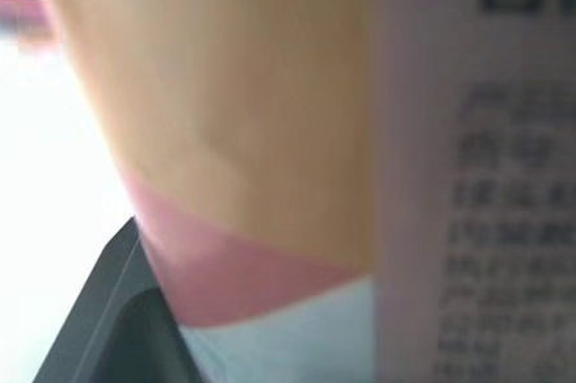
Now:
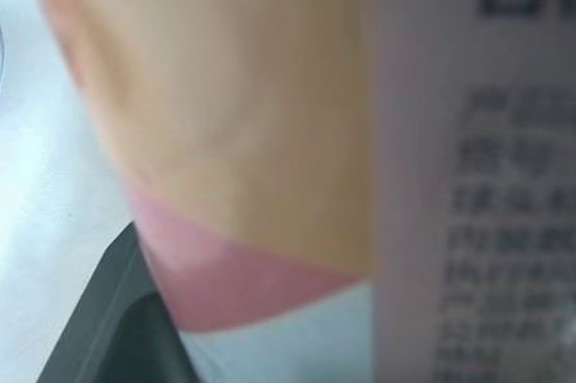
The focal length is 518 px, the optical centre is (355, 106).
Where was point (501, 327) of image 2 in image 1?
moved
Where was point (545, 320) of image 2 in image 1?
moved
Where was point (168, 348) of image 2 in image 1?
on the gripper
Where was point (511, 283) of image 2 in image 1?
moved
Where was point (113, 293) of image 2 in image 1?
on the gripper
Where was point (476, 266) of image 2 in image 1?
moved
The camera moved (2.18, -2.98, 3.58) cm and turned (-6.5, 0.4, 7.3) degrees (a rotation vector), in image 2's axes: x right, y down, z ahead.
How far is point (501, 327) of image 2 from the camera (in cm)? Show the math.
In image 1: it moved, so can't triangulate
Depth by eye: about 5.7 cm
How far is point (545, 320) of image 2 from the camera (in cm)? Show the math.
In image 1: it moved, so can't triangulate
Depth by eye: about 5.6 cm
